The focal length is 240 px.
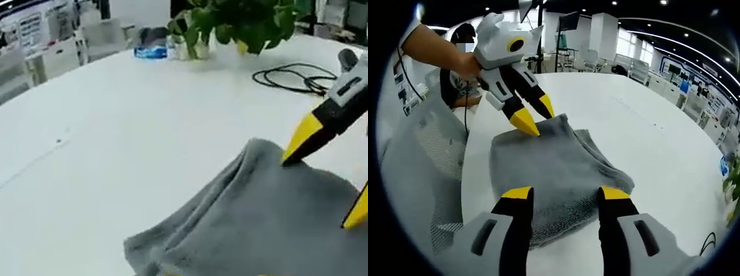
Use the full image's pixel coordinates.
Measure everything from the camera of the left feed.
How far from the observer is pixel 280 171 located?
0.644 ft

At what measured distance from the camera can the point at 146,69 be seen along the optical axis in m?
0.757

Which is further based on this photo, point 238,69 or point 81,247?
point 238,69

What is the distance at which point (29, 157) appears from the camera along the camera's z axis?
0.400m

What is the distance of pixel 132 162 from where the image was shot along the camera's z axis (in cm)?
34.1

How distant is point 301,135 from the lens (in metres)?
0.185

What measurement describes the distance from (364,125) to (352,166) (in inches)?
6.26

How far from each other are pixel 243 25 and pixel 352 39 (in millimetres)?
6224

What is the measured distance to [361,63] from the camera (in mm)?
165

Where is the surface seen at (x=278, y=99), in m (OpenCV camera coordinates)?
(0.199, -0.087, 0.483)

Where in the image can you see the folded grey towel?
(260, 235)

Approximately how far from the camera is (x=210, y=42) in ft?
2.275

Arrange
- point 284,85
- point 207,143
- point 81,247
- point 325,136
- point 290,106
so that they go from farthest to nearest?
point 284,85
point 290,106
point 207,143
point 81,247
point 325,136

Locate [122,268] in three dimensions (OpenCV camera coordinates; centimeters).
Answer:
(-6.5, 12.1, 20.1)

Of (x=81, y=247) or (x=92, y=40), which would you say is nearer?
(x=81, y=247)

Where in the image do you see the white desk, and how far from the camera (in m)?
(46, 178), 0.336 m

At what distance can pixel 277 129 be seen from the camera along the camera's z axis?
14.90 inches

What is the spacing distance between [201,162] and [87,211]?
164mm

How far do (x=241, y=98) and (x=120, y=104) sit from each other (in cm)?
26.8
